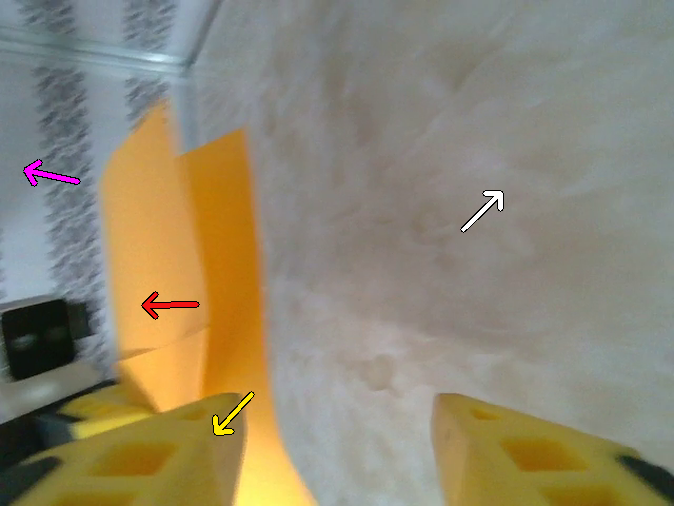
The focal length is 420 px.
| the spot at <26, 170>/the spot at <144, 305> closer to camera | the spot at <144, 305> |
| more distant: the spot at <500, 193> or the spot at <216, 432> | the spot at <500, 193> |
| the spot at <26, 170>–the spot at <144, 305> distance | 64.2 cm |
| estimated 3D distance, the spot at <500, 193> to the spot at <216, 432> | 16.4 cm |
